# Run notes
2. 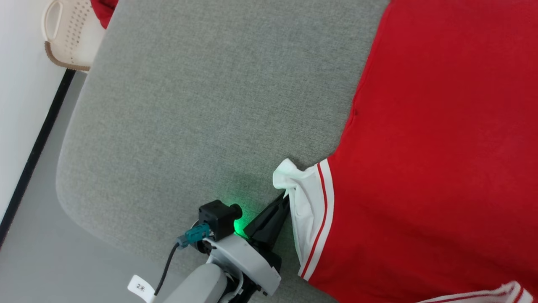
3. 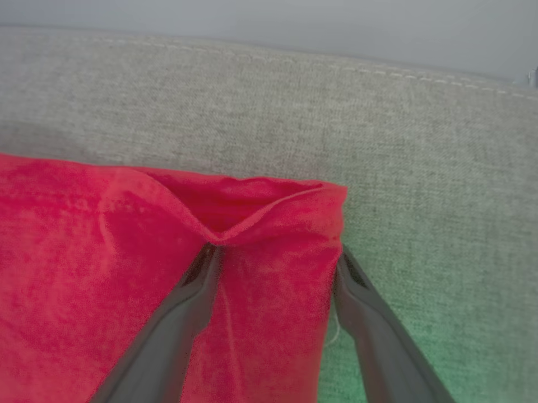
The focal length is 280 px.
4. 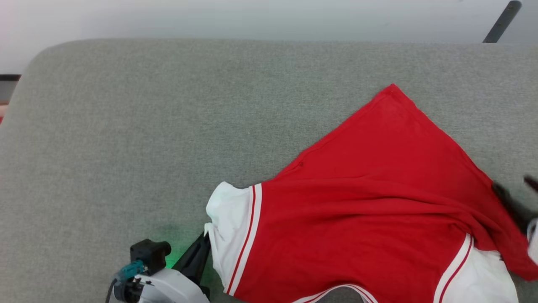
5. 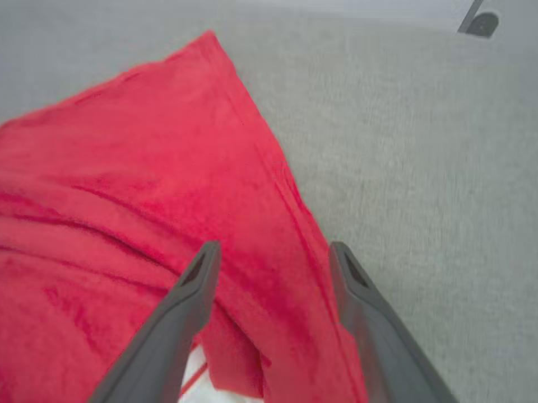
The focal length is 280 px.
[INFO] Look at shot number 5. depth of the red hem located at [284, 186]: 0.214 metres
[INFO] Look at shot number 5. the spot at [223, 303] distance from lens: 0.177 metres
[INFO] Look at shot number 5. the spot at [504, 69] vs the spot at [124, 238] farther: the spot at [504, 69]
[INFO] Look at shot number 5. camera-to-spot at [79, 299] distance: 0.185 metres
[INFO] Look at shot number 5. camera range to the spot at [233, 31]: 0.297 metres
